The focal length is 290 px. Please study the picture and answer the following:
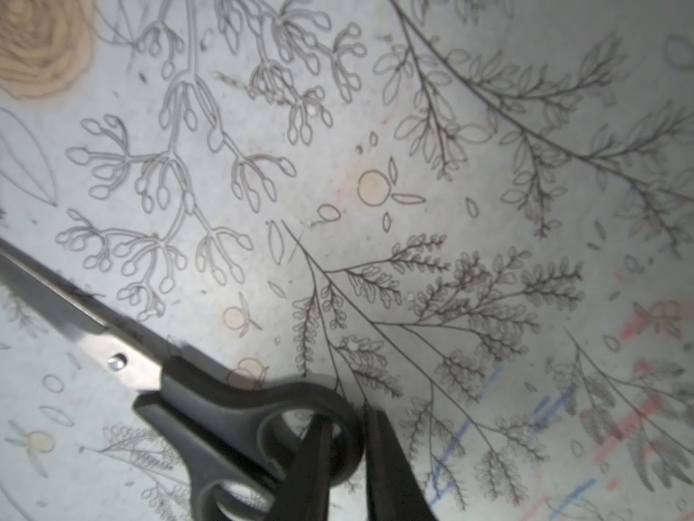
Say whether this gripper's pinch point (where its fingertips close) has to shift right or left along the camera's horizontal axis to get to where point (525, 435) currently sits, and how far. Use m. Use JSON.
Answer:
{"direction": "right", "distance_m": 0.058}

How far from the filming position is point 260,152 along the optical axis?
78mm

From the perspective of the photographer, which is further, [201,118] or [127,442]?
[127,442]

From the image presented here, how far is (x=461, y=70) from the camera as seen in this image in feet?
0.241

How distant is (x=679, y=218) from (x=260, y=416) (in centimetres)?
13.1

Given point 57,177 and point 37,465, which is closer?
point 57,177

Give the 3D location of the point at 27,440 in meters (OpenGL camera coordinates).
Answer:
(-0.107, -0.056, -0.098)

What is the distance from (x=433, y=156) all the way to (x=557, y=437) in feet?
0.315

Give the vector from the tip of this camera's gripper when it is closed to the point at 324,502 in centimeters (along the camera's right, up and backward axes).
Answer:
(-0.6, -0.3, 2.6)

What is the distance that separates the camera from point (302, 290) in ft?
0.284

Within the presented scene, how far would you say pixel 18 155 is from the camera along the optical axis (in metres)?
0.079

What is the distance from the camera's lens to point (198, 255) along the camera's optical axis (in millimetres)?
84

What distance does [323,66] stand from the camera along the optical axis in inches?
2.89

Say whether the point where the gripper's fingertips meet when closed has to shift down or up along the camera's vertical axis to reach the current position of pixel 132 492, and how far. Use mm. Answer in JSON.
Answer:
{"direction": "down", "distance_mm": 25}

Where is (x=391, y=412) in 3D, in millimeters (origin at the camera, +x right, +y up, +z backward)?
(14, -46, -96)

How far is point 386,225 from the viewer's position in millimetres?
82

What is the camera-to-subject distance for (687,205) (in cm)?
8.0

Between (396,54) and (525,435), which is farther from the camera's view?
(525,435)

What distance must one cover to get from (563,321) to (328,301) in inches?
2.81

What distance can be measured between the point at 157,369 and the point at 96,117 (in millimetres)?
67

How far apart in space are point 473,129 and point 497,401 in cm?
7.8

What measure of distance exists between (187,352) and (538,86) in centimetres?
12.1

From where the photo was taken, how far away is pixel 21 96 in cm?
7.5

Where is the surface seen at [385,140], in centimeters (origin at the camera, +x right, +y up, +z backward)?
(1.0, 3.0, -7.7)

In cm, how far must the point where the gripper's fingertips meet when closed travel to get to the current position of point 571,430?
7.3
